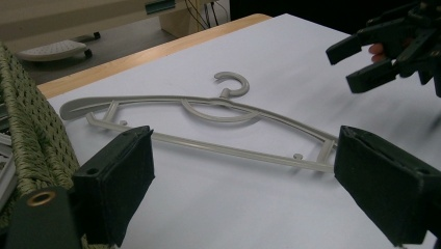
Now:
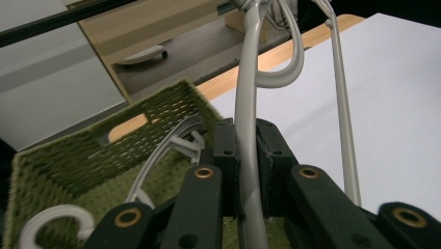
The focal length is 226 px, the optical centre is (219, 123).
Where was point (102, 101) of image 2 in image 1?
out of view
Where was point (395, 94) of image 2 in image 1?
[289, 85]
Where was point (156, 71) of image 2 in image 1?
[75, 71]
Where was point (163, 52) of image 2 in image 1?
[86, 51]
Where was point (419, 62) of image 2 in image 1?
[314, 57]
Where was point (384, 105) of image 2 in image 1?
[276, 95]
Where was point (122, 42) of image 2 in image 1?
[20, 30]
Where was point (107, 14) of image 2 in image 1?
out of view
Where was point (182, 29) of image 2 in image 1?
[104, 25]
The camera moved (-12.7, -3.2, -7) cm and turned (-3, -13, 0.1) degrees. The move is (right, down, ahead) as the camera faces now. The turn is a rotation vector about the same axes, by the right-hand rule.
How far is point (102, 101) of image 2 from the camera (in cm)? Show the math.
Match in image 1: out of view, so can't triangulate
Depth ≈ 138.3 cm
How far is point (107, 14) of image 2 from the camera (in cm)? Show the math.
Match in image 1: out of view, so can't triangulate
Depth ≈ 119.3 cm
